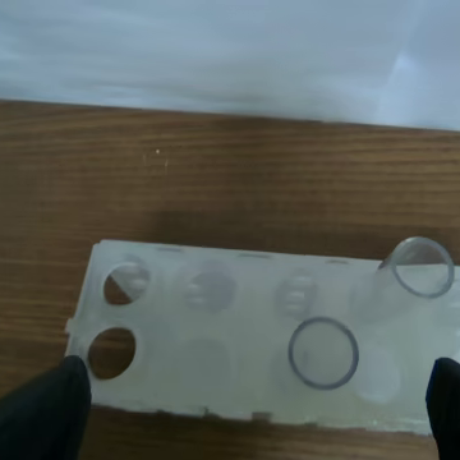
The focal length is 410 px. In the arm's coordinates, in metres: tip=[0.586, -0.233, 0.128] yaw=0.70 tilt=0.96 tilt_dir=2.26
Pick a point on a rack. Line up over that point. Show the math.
Rack: at (240, 334)
Going straight down, the gripper lands at: (254, 403)
Offset right in the image: about -0.006 m
Offset up in the image: about 0.022 m
Image right, in the arm's axes = (cos(yaw), sin(yaw)) = (cos(0.70), sin(0.70)) = (0.765, 0.644)
Image up, in the arm's axes = (-sin(yaw), cos(yaw)) = (-0.644, 0.765)
Move = offset right * image right + offset up * image up = -0.006 * (0.765, 0.644) + 0.022 * (-0.644, 0.765) = (-0.019, 0.013) m
Goal = tip + move = (0.586, -0.233) + (-0.019, 0.013) = (0.567, -0.220) m
Length of the move = sqrt((-0.019)^2 + 0.013^2) = 0.023 m
Lined up before the move (within 0.02 m)? 0.023 >= 0.02, so no
